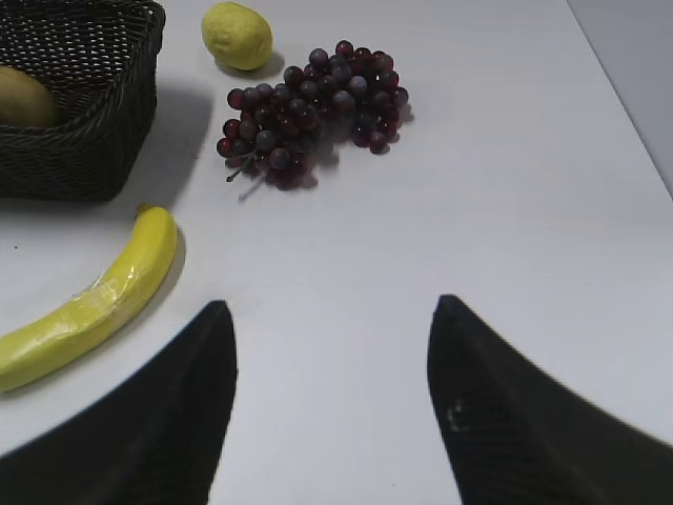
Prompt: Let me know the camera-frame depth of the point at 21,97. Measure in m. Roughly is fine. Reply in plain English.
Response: It's about 0.42 metres away.

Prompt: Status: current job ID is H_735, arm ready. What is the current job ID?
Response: H_735

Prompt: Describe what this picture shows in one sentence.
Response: Two dark gripper fingers reach over a white table holding a yellow banana, a bunch of dark red grapes, a yellow fruit-like object and a black basket with a brownish item inside.

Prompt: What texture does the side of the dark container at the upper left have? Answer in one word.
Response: Woven

